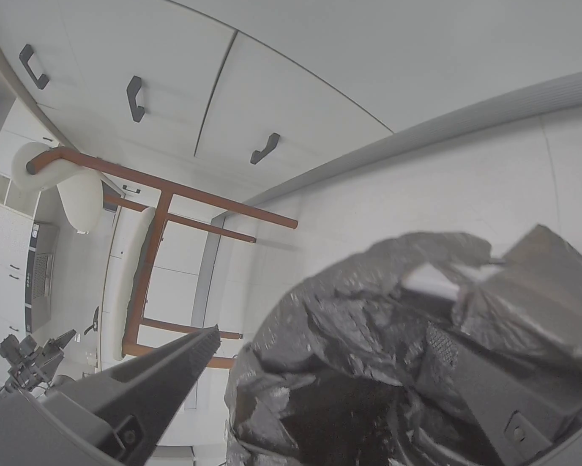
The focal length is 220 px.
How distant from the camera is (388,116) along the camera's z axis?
22.0 cm

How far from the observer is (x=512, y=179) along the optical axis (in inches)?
7.46

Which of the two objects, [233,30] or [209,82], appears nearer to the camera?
[233,30]

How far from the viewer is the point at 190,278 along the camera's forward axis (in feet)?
5.143

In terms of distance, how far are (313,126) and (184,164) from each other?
414mm

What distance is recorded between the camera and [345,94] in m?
0.205

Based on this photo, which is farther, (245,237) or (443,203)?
(245,237)

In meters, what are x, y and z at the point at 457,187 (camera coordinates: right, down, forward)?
(0.244, -0.065, 0.260)

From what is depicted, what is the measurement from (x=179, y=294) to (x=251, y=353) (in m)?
1.627

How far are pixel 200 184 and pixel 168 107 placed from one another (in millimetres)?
445

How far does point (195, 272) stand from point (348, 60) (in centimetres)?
168.1

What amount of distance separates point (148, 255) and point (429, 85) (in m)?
0.636

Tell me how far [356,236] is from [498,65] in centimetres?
36.5

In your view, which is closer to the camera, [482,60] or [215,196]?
[482,60]

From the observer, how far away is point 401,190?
35.6cm

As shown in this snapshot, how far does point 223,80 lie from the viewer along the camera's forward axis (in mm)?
220

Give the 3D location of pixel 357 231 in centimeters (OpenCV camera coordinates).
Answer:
(13.6, -0.3, 43.3)

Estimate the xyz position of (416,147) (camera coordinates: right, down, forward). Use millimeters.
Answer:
(225, -155, 336)

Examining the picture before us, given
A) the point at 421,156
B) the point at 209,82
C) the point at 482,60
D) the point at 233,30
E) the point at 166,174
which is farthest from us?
the point at 166,174

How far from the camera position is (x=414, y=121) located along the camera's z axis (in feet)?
0.706

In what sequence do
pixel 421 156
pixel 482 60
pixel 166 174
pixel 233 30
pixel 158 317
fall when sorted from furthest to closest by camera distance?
pixel 158 317 > pixel 166 174 > pixel 421 156 > pixel 233 30 > pixel 482 60

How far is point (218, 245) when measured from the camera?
66.62 inches

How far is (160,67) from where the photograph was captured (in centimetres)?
20.3
